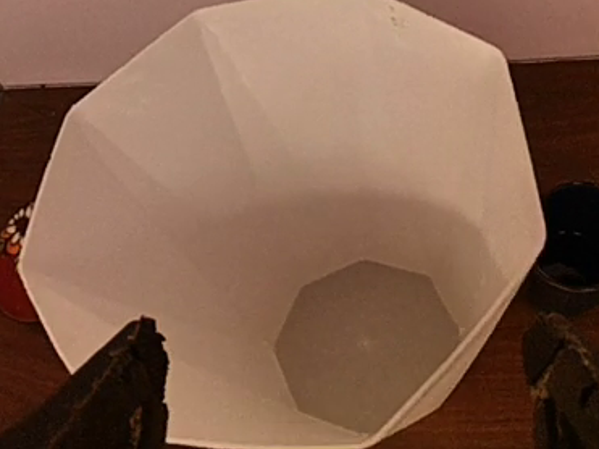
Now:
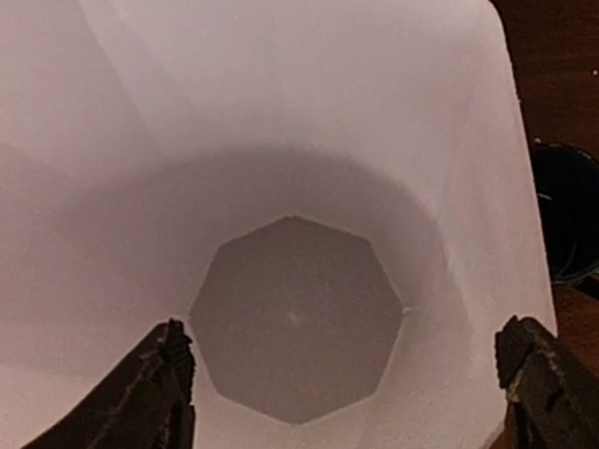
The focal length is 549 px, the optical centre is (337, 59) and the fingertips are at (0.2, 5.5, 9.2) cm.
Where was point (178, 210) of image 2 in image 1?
[274, 246]
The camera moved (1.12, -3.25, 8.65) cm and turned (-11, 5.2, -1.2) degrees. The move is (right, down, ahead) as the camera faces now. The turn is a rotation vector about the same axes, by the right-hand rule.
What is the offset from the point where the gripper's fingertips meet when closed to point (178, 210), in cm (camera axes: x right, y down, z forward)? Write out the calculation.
In image 1: (274, 246)
Lens distortion: noticeable, but triangulation still works here
Corrected for the turn = (274, 246) rotated by (11, -5.2, 1.2) degrees = (224, 134)
Parallax in y = 134 - 210 = -76 px
Pixels from centre = 134 - 59 = 75 px
Depth = (focal length * move down - pixels from centre * move ahead) / parallax = (549 * (-3.25) - 75 * 8.65) / (-76) = (-1784.25 - 648.75) / (-76) = -2433 / (-76) = 32.0 cm
Right of the camera: about -9.8 cm
Down from the camera: about 9.3 cm
From the fingertips = (right, down, depth) - fingertips = (-9.8, 9.3, 32.0) - (0.2, 5.5, 9.2) = (-10.0, 3.8, 22.8) cm
Would the fingertips close on that exact spot? no
